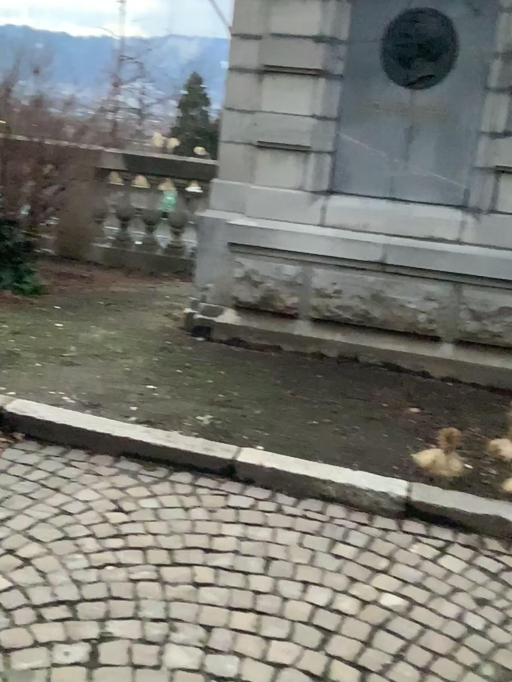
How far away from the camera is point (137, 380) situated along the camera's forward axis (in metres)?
4.26

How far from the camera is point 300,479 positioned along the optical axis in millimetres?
3424

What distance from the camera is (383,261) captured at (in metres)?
4.88

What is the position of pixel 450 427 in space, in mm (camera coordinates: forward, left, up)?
(3868, -895, -400)

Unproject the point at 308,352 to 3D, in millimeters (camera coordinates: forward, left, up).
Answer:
(4963, -308, -69)

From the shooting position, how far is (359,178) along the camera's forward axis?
16.3 feet

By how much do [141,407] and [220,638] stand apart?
5.39 feet

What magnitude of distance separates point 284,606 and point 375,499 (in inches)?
33.4

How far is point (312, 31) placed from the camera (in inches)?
189

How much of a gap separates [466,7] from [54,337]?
2.94 metres

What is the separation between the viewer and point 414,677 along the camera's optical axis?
7.78 ft

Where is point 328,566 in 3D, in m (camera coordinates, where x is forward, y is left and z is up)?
(2.89, -0.25, -0.78)

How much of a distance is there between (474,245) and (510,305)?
0.40 m

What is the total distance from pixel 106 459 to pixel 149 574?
2.91ft

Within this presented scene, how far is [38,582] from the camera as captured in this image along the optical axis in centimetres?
259

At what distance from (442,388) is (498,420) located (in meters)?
0.61

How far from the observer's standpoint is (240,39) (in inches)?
192

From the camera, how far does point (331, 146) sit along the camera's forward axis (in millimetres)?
4941
